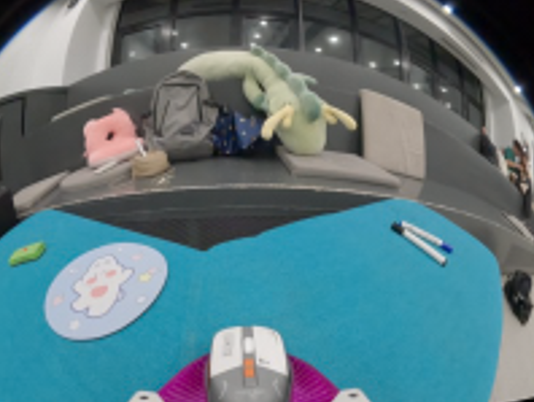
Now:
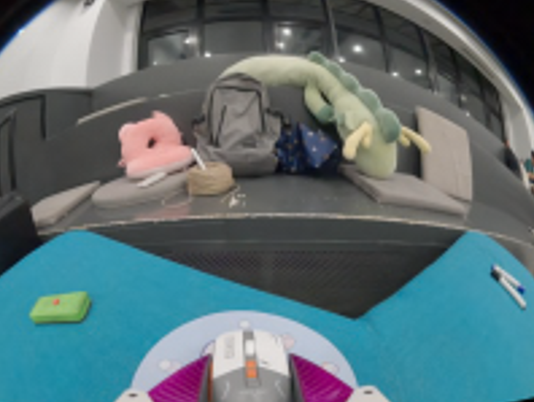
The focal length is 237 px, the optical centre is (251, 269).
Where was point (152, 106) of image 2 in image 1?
[114, 103]
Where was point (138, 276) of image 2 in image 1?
[77, 232]
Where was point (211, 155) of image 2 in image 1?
[154, 143]
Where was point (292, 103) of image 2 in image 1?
[232, 94]
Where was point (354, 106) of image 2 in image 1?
[281, 91]
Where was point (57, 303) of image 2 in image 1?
[26, 250]
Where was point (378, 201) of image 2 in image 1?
[293, 173]
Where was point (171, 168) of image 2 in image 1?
[122, 157]
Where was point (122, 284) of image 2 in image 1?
[67, 237]
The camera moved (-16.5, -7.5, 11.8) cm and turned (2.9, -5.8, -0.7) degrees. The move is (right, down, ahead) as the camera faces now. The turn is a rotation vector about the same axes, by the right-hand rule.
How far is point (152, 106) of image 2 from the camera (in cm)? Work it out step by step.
Same point in image 1: (114, 103)
Lens distortion: too large to triangulate
Depth: about 81.4 cm
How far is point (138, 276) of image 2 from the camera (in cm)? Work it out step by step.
Same point in image 1: (77, 232)
Lens distortion: too large to triangulate
Depth: about 33.2 cm
